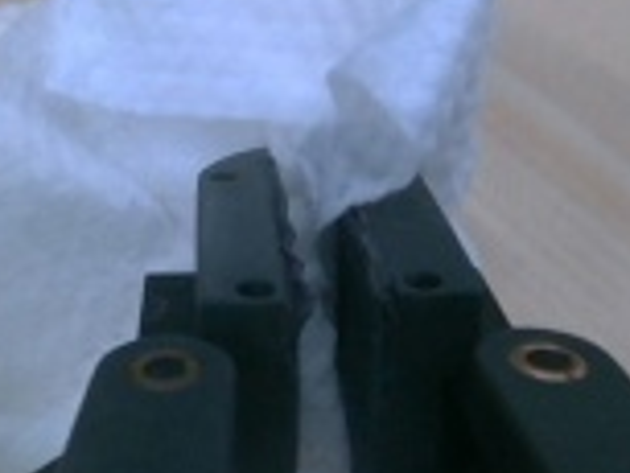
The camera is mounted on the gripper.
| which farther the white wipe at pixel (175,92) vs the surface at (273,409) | The white wipe at pixel (175,92) |
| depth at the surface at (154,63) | 4 inches |
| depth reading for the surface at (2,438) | 4 inches |
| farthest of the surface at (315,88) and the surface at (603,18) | The surface at (603,18) |
